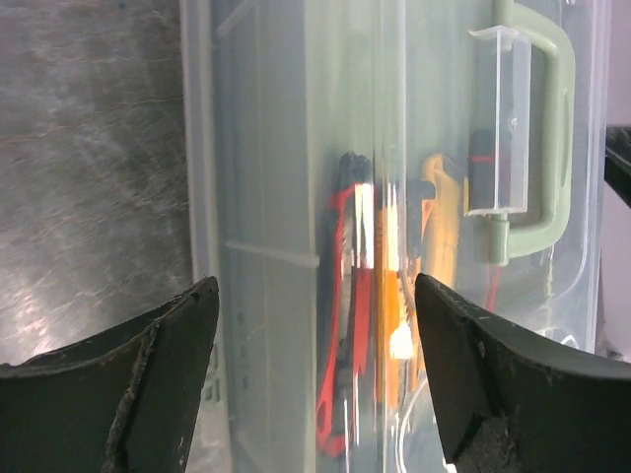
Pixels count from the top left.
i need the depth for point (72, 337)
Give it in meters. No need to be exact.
0.28 meters
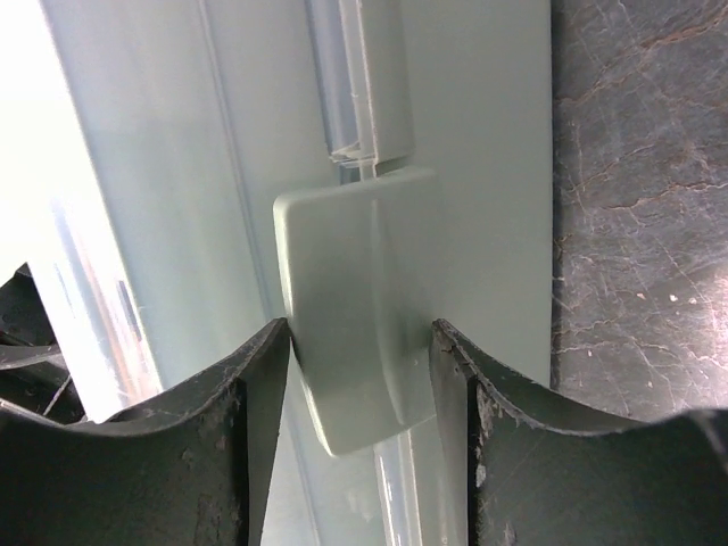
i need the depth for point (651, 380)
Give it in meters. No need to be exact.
0.20 meters
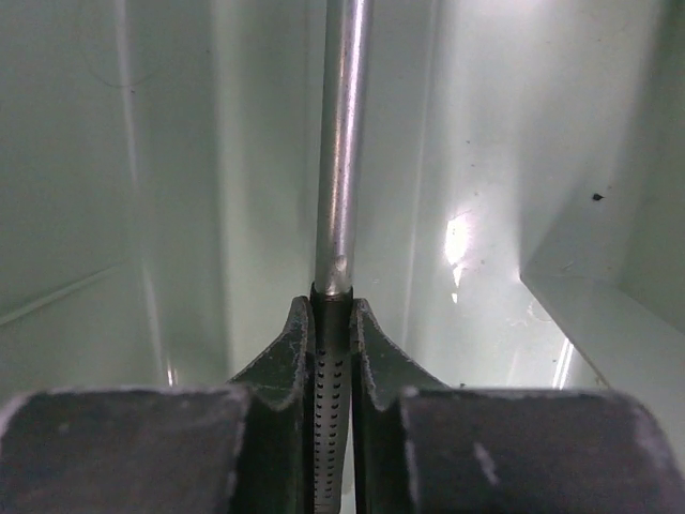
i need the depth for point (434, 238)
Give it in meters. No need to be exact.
0.16 meters
